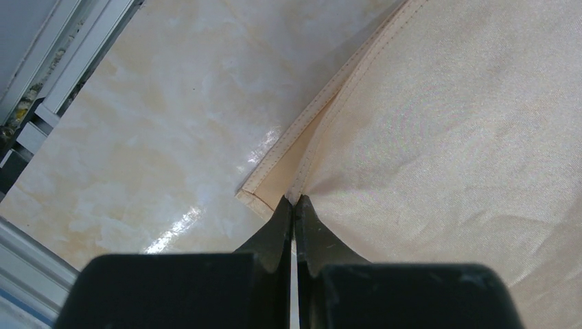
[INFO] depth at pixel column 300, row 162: 17cm.
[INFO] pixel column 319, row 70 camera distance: 15cm.
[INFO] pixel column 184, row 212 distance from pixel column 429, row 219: 16cm.
